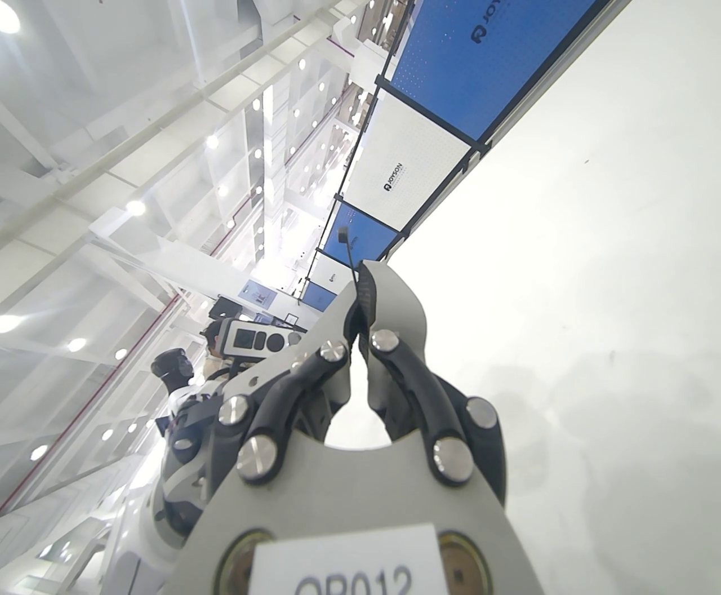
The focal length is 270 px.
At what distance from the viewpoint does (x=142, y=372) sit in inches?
302.64

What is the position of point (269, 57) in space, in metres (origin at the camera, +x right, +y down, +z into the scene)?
(-2.524, -5.987, 6.659)

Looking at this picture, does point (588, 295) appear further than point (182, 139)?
No

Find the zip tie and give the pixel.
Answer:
(348, 253)

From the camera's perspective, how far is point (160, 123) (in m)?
5.493

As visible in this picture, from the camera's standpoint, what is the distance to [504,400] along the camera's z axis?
7.16 inches

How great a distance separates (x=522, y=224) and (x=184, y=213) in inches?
318.11

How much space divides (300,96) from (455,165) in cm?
761.8

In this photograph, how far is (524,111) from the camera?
191.2cm

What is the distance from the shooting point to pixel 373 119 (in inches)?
91.87

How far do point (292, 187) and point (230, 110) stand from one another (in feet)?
7.909

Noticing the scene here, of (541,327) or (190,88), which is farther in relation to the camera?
(190,88)

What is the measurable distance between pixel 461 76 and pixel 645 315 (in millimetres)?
2452

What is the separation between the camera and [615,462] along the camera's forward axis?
11.4cm

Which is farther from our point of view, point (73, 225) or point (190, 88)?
point (190, 88)

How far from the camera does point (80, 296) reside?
542.7 centimetres

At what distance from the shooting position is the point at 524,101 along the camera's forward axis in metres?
1.939

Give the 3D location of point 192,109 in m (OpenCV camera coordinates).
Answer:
(-3.993, -4.028, 5.803)
